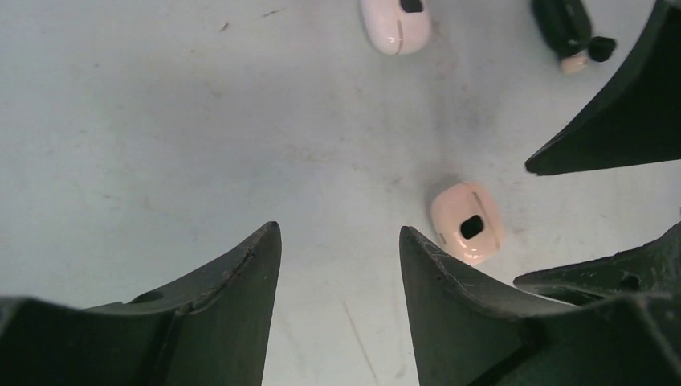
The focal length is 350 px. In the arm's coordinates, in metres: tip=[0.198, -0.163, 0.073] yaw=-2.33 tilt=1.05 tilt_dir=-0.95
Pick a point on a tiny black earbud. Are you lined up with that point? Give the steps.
Tiny black earbud: at (601, 47)
Where the gripper would land if lowered straight down: (303, 236)
Error right in the picture ≈ 0.263 m
Error up in the picture ≈ 0.166 m
Picture right, in the arm's axes = (cos(yaw), sin(yaw)) = (cos(-2.33), sin(-2.33)) = (-0.688, -0.725)
Picture up, in the arm's axes = (-sin(yaw), cos(yaw)) = (0.725, -0.688)
Move = error right × picture right + error up × picture up = 0.263 × (-0.688, -0.725) + 0.166 × (0.725, -0.688) = (-0.061, -0.305) m
Target = tip + move = (0.198, -0.163) + (-0.061, -0.305) = (0.137, -0.468) m
Length of the move = √((-0.061)² + (-0.305)²) = 0.311 m
Lined up (within 0.02 m)? 0.311 ≥ 0.02, so no
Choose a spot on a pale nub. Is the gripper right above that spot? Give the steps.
Pale nub: at (573, 64)
Where the gripper would land if lowered straight down: (303, 236)
Error right in the picture ≈ 0.225 m
Error up in the picture ≈ 0.143 m
Picture right, in the arm's axes = (cos(yaw), sin(yaw)) = (cos(-2.33), sin(-2.33)) = (-0.688, -0.725)
Picture up, in the arm's axes = (-sin(yaw), cos(yaw)) = (0.725, -0.688)
Move = error right × picture right + error up × picture up = 0.225 × (-0.688, -0.725) + 0.143 × (0.725, -0.688) = (-0.051, -0.262) m
Target = tip + move = (0.198, -0.163) + (-0.051, -0.262) = (0.147, -0.425) m
Length of the move = √((-0.051)² + (-0.262)²) = 0.267 m
Lined up (within 0.02 m)? 0.267 ≥ 0.02, so no
